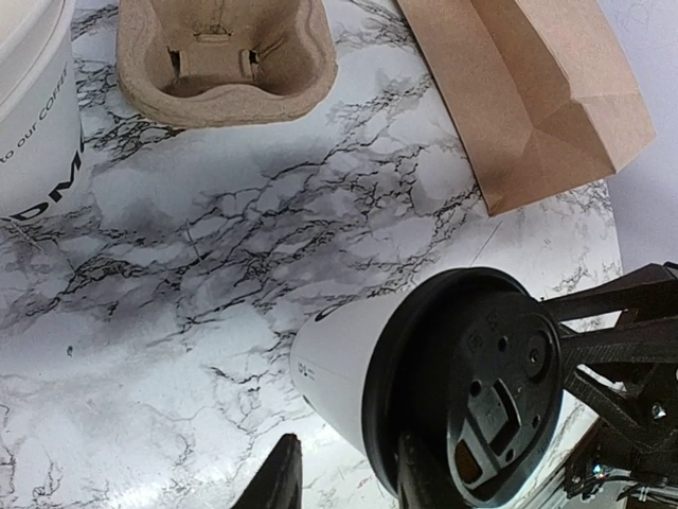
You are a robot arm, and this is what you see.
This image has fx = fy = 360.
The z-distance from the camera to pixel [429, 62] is 26.3 centimetres.
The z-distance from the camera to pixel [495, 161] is 26.6 centimetres.
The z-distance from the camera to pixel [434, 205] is 25.5 centimetres.
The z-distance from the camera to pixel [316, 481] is 19.0 centimetres.
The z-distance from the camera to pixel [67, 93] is 8.5 centimetres.
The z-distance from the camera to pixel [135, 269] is 15.7 centimetres.
